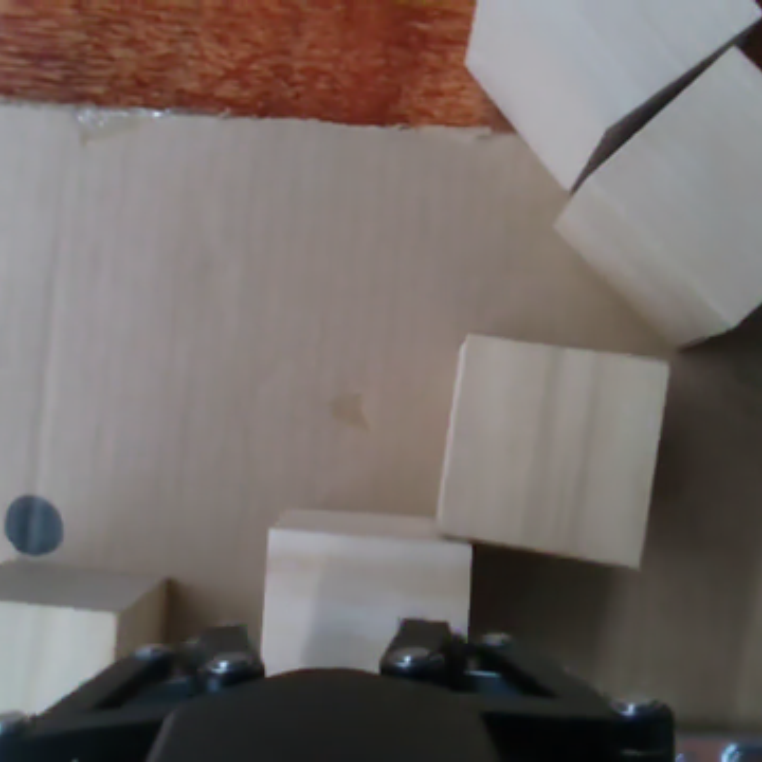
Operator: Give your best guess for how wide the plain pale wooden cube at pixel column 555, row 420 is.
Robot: For the plain pale wooden cube at pixel column 555, row 420, the width is 2.3 inches.
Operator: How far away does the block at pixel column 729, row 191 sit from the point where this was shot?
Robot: From the look of it, the block at pixel column 729, row 191 is 11.0 inches from the camera.
